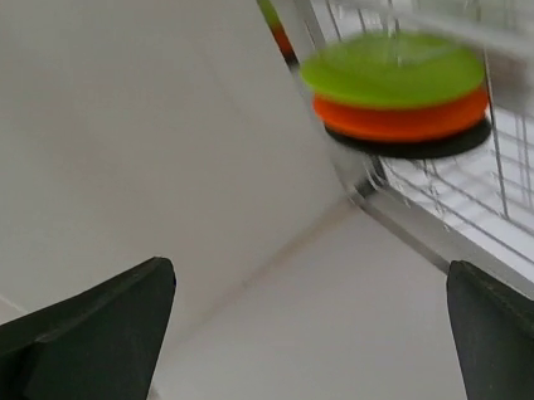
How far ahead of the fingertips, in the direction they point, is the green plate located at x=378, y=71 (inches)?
9.5in.
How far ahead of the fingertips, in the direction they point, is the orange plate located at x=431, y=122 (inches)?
8.2in.
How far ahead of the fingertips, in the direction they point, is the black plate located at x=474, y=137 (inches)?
8.8in.
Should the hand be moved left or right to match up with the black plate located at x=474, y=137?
Right.
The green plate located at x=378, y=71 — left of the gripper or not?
No.
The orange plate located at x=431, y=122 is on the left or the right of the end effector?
Right.
